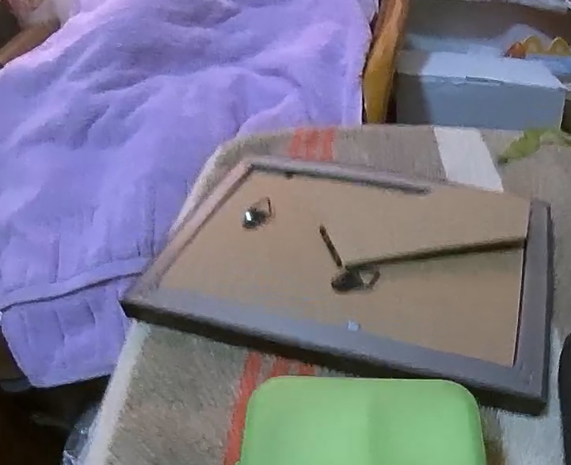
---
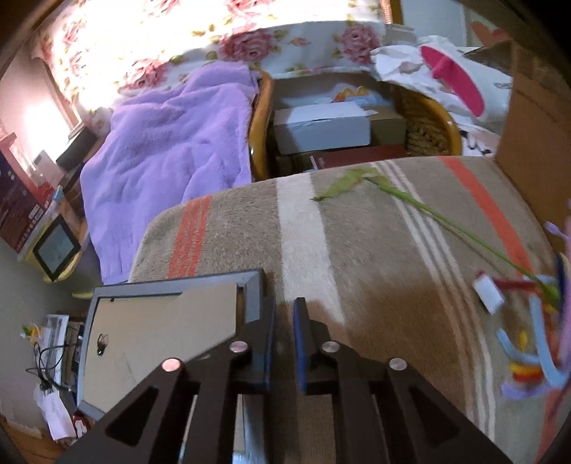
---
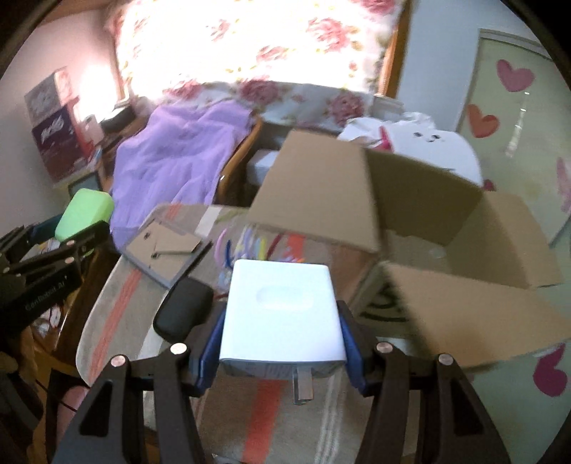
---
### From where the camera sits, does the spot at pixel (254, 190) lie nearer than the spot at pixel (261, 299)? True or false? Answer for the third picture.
false

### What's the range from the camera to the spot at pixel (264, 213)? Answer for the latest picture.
approximately 20 cm

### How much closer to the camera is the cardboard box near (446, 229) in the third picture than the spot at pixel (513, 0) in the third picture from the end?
42 cm

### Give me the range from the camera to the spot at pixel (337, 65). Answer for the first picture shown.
approximately 55 cm

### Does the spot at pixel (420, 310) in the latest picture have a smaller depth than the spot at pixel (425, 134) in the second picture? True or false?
true

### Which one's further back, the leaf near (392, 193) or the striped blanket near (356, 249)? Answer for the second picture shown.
the leaf

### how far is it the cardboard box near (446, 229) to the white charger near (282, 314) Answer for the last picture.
approximately 49 cm

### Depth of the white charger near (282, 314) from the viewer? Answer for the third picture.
approximately 9 cm

